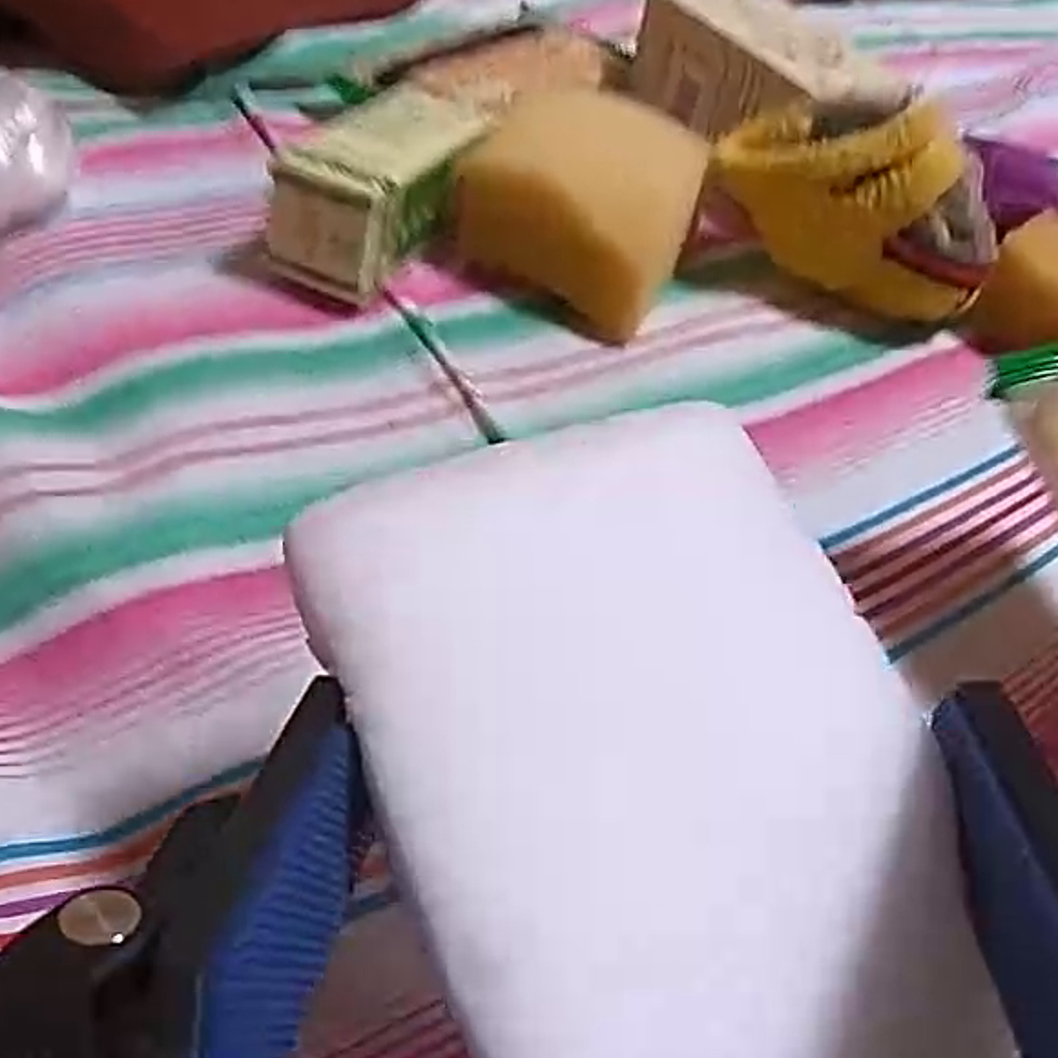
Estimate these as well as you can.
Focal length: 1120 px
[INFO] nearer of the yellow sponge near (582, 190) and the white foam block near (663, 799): white foam block
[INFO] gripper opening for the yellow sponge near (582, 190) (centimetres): 5.9
